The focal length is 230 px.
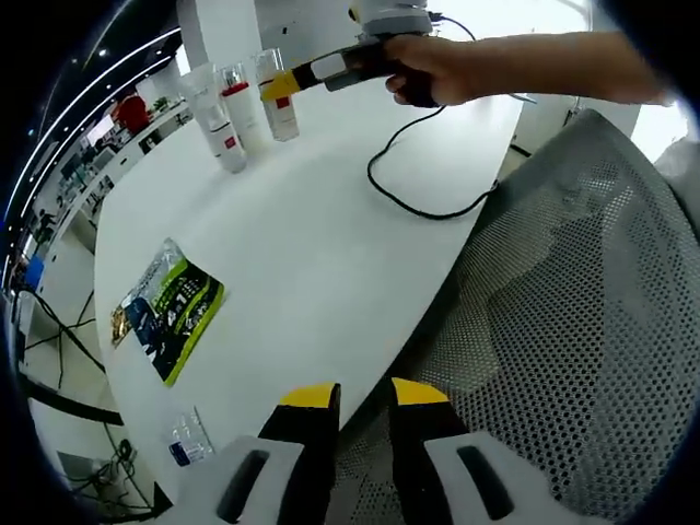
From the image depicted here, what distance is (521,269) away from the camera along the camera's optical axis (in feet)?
0.482

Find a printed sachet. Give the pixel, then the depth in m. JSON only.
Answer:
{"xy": [170, 306], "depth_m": 0.173}

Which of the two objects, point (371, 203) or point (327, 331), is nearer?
point (327, 331)

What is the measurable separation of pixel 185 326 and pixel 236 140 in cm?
25.3

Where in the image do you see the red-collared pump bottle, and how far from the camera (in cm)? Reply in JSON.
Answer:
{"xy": [236, 96], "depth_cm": 21.7}

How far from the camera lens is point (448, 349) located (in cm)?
15.5

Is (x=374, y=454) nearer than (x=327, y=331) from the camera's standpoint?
Yes

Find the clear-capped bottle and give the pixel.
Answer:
[280, 101]

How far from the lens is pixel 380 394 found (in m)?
0.142

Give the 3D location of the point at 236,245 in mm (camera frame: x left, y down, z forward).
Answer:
(126, -31, 210)

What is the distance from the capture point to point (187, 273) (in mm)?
192

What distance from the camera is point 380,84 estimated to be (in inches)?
20.40

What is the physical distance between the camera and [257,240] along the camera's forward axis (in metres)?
0.211

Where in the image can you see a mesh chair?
[581,317]

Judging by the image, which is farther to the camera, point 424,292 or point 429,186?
point 429,186

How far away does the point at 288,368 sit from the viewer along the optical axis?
0.490ft

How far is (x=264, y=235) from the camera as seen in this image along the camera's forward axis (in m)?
0.213

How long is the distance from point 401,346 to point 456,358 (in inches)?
1.61

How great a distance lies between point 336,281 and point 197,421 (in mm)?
170

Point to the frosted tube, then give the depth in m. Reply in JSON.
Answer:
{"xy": [219, 133], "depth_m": 0.224}

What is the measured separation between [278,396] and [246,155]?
1.157ft

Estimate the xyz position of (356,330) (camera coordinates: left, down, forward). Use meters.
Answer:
(0.003, 0.038, 0.161)

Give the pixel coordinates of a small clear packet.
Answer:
[187, 440]
